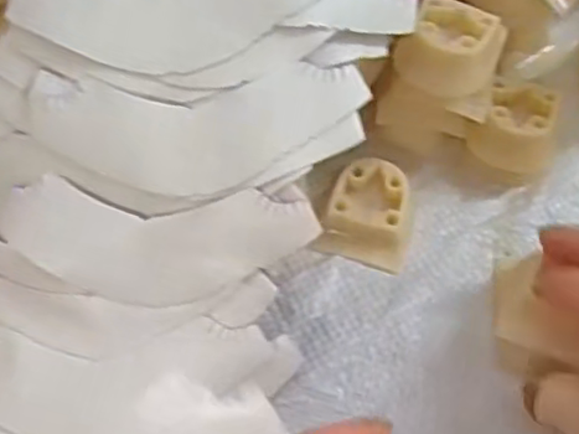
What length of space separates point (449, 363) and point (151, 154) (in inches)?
5.34

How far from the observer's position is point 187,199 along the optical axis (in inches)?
10.16

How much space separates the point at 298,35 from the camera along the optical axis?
0.254m

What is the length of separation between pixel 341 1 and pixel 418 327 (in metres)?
0.129

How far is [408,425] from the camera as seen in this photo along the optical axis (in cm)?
27.7

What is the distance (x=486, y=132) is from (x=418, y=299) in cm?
7.4

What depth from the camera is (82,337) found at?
0.273m

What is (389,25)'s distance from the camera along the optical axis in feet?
0.858

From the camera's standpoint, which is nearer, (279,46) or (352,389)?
(279,46)

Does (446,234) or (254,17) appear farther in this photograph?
(446,234)

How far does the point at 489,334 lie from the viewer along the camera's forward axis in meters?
0.289

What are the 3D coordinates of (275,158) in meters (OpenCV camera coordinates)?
(-0.004, -0.020, 0.249)

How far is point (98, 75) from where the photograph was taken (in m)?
0.264

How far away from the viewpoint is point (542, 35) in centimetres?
34.9

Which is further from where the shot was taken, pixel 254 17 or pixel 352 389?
pixel 352 389

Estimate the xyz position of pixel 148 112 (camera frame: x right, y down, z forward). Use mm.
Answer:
(-49, -37, 262)

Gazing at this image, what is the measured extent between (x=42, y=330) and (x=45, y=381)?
1.8 centimetres

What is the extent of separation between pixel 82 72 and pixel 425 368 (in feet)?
0.546

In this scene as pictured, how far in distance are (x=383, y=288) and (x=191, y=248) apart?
0.083 meters

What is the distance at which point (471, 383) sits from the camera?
279 mm

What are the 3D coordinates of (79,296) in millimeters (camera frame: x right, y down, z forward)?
(-73, 28, 273)
